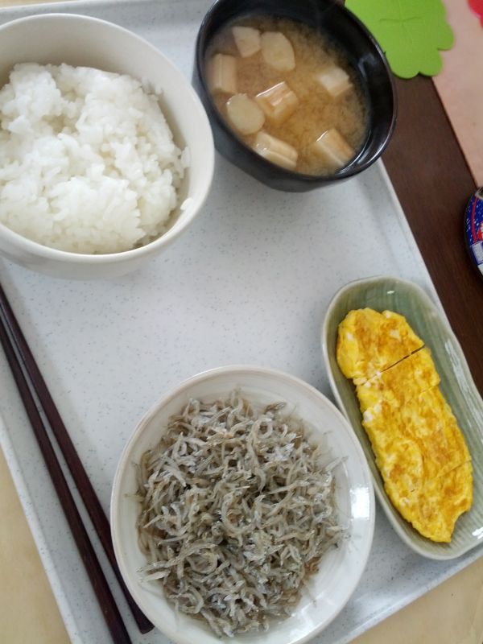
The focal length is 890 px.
distance from the tofu cube in soup located at (x=278, y=102) to the soup broth located at (x=288, y=93) is roughly 0.9 cm
The estimated width of the tofu cube in soup located at (x=278, y=102) is 1.9 cm.
Physically, the soup broth located at (x=288, y=93) is about 10.1 cm in length.
